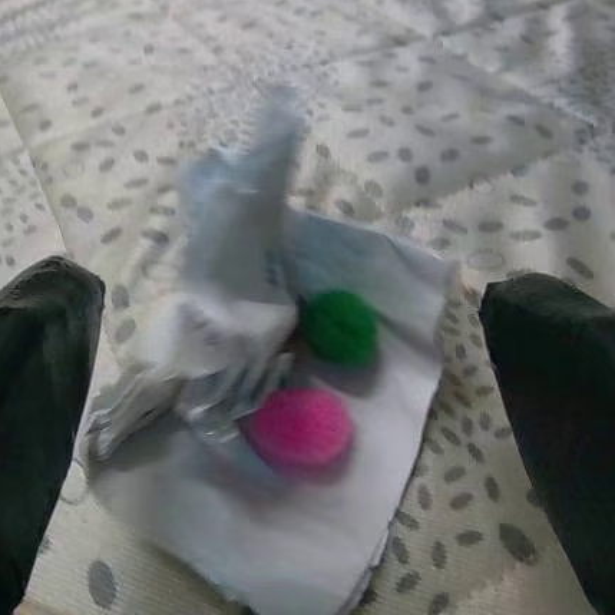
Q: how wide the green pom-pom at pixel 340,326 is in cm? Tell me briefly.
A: About 1.9 centimetres.
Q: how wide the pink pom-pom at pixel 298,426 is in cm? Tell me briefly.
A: About 2.1 centimetres.
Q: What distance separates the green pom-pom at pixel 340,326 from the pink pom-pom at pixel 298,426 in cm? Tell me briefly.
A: 2.6 centimetres or so.
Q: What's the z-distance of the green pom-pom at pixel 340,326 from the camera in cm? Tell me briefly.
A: It's 13.6 centimetres away.
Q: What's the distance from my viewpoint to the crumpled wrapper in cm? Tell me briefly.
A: About 12.6 centimetres.
